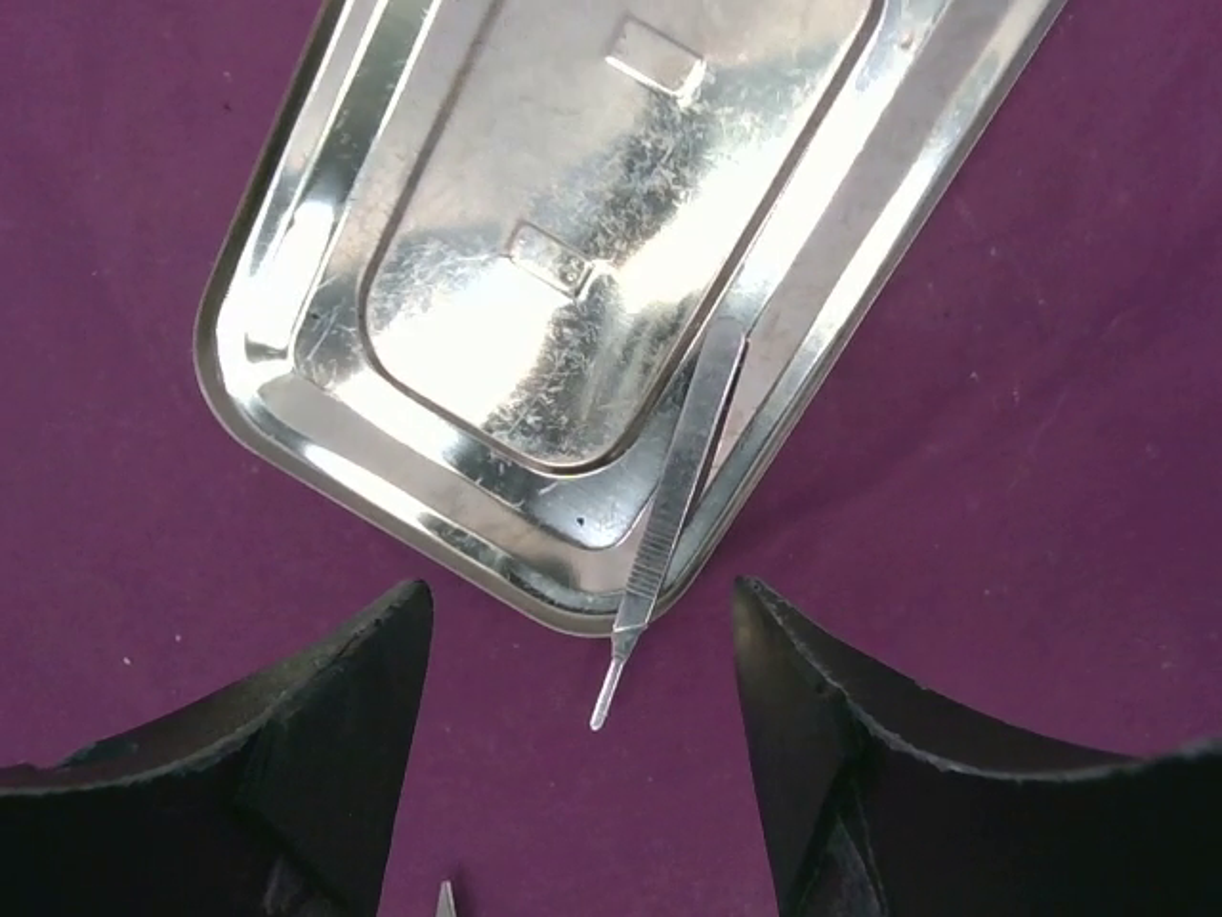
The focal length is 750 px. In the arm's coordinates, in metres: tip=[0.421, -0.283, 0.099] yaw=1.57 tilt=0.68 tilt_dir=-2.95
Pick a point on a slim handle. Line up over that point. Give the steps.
Slim handle: at (678, 480)
Where the gripper would land: (631, 501)
Gap right in the image ≈ 0.014 m
Gap up in the image ≈ 0.006 m
Image right, in the arm's axes = (cos(yaw), sin(yaw)) = (cos(1.57), sin(1.57)) = (0.001, 1.000)
Image up, in the arm's axes = (-sin(yaw), cos(yaw)) = (-1.000, 0.001)
Move = gap right × image right + gap up × image up = 0.014 × (0.001, 1.000) + 0.006 × (-1.000, 0.001) = (-0.006, 0.014) m
Goal = tip + move = (0.421, -0.283) + (-0.006, 0.014) = (0.415, -0.269) m
Length of the move = √((-0.006)² + 0.014²) = 0.015 m
Already lined up (within 0.02 m)? 0.015 < 0.02, so yes
